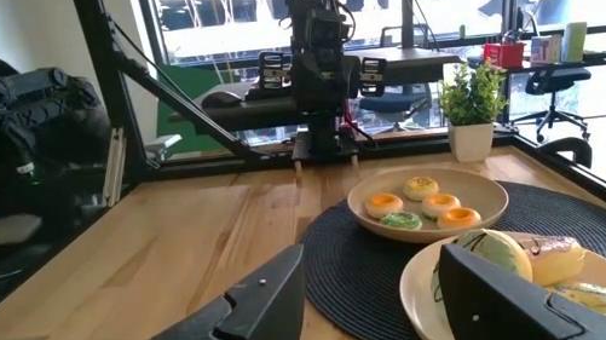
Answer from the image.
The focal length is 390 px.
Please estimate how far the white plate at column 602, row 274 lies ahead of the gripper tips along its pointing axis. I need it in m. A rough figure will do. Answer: 0.21 meters along the approach axis.
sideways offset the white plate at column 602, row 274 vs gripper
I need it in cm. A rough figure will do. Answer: Roughly 23 centimeters to the right for the white plate at column 602, row 274.
